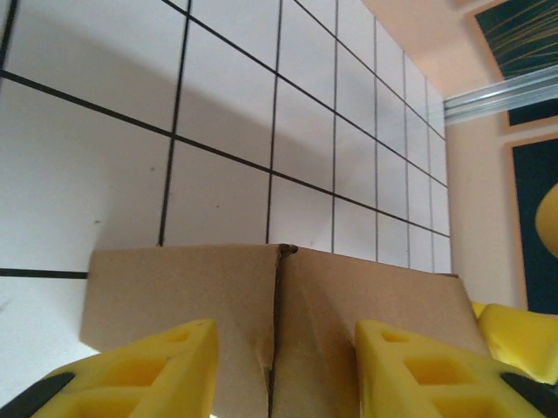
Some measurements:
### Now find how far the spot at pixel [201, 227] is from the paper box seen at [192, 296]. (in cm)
around 13.0 cm

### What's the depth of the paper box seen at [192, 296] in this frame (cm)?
around 13.0 cm

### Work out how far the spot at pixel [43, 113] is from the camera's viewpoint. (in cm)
around 18.7 cm

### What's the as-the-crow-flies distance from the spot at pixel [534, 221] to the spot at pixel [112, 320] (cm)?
around 70.4 cm

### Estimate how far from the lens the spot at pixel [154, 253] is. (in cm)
around 16.0 cm

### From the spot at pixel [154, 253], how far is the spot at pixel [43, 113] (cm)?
around 10.6 cm

